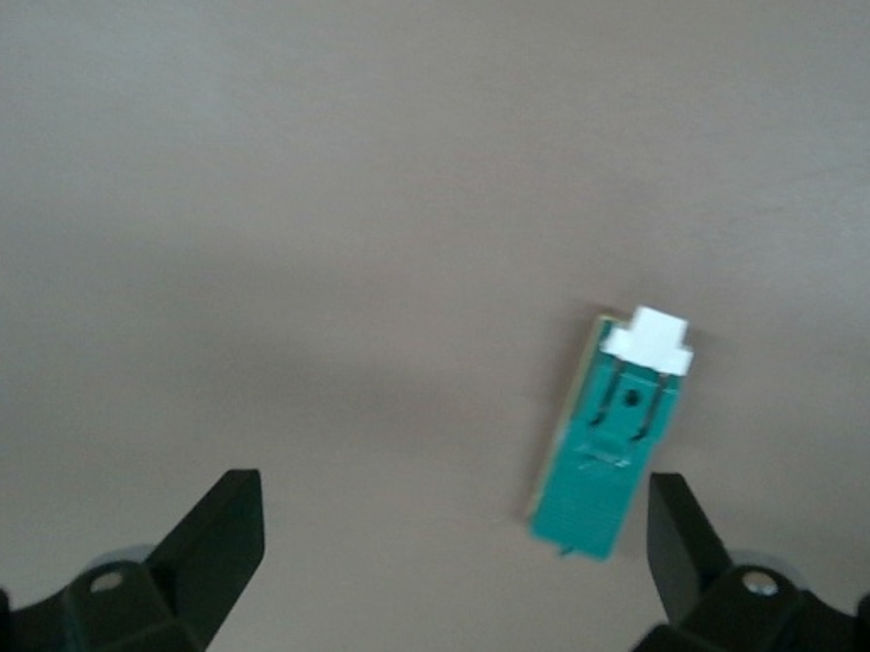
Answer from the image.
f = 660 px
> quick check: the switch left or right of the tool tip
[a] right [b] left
a
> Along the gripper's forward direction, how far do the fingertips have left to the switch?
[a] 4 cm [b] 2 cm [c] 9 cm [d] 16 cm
d
